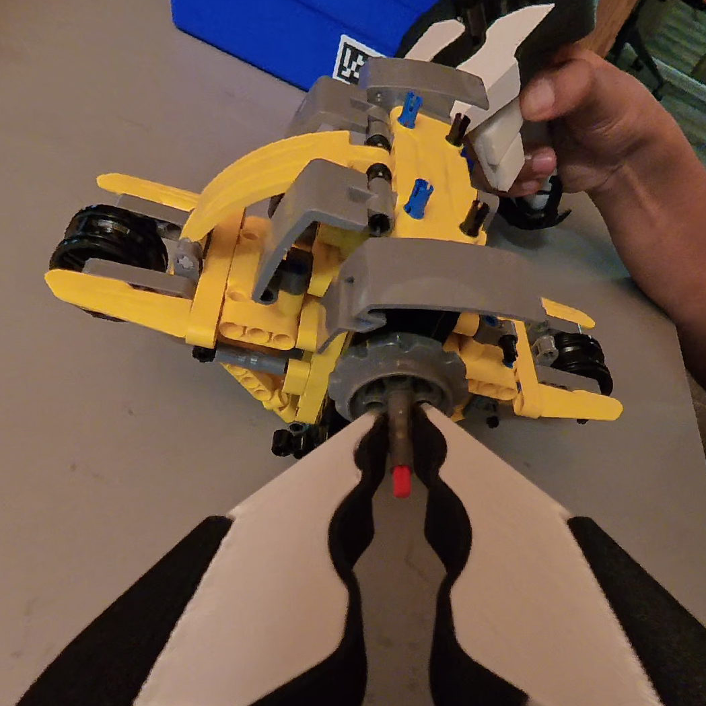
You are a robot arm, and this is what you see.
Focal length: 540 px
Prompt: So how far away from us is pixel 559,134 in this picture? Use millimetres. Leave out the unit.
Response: 338

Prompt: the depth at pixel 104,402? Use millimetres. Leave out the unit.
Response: 229

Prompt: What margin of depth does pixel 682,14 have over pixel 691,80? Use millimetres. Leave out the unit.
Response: 573

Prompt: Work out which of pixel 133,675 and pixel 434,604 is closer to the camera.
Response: pixel 133,675

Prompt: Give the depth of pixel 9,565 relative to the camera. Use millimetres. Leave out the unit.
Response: 178

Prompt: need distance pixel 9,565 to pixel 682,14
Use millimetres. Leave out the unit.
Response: 5480

